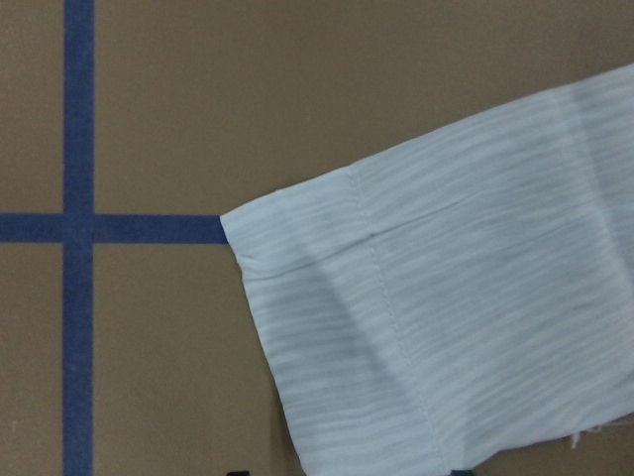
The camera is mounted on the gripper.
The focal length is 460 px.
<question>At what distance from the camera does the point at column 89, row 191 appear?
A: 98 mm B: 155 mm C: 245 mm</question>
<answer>B</answer>
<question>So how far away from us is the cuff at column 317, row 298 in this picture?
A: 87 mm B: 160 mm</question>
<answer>B</answer>
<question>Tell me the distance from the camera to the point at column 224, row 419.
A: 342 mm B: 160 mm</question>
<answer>B</answer>
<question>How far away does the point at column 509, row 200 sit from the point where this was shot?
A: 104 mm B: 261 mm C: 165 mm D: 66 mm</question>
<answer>C</answer>
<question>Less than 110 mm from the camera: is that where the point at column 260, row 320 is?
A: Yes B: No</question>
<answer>B</answer>
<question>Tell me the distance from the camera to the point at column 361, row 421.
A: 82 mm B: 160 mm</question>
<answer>B</answer>
